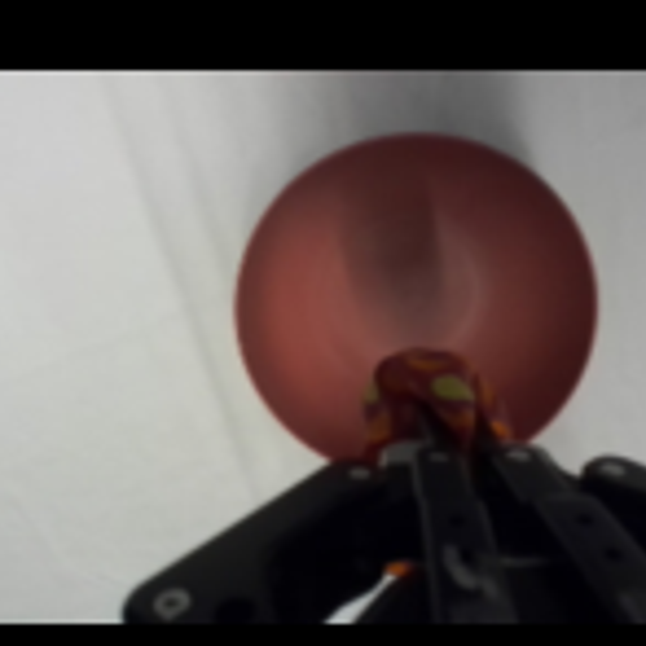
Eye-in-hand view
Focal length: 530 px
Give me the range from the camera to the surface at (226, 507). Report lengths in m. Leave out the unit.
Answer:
0.370
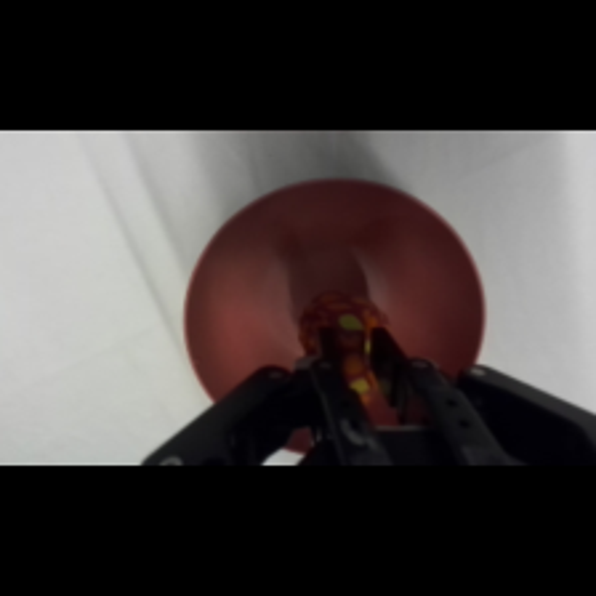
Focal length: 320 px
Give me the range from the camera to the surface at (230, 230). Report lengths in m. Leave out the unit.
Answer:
0.183
